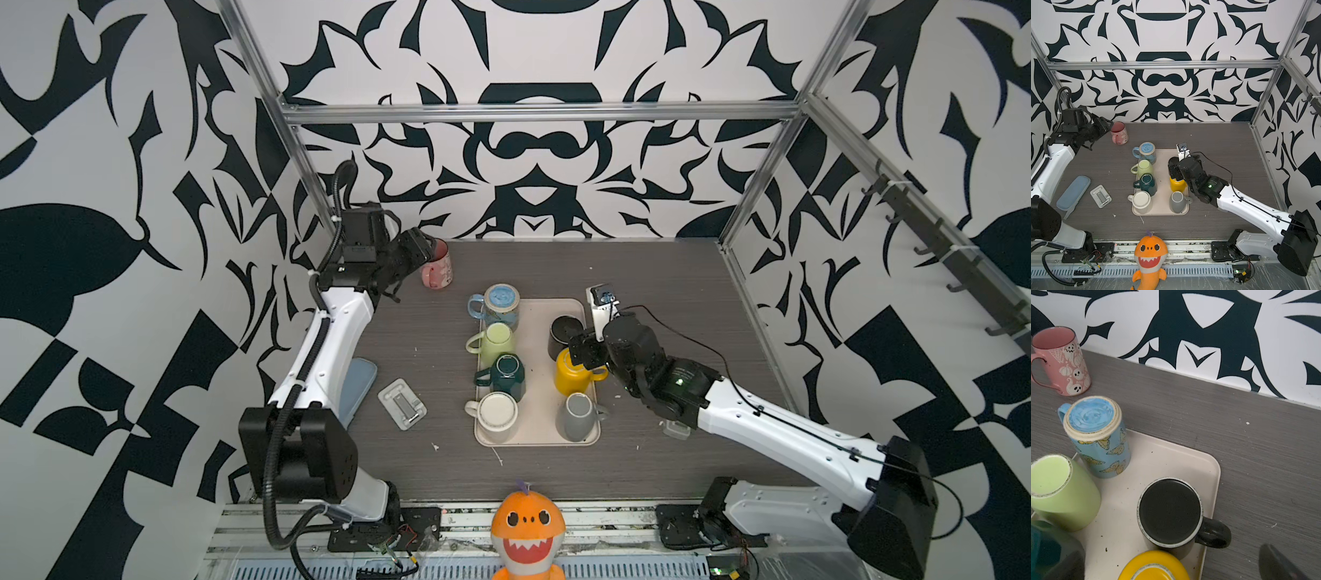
Question: I need to know whether the black mug at (x=1170, y=511) is less than 350mm from the hand's fingertips. True or false?
Answer: True.

Question: Do I correct left or right to get aligned with the beige tray at (x=1178, y=458)?
Answer: right

Question: what sideways move puts the gripper in line with the blue butterfly mug at (x=1099, y=437), in millimetres?
Answer: left by 100

Question: gripper pushed 100mm where it points... still short of the blue butterfly mug at (x=1099, y=437)? True or false?
Answer: True.

